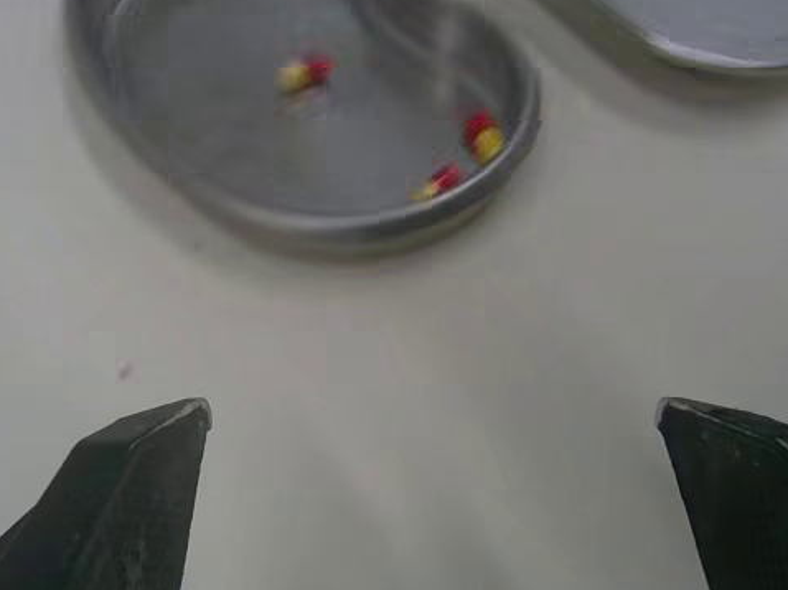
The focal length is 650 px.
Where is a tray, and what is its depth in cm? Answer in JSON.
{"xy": [178, 43], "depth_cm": 23.9}
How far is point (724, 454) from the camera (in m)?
0.082
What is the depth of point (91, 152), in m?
0.214
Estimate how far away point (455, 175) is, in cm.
19.8
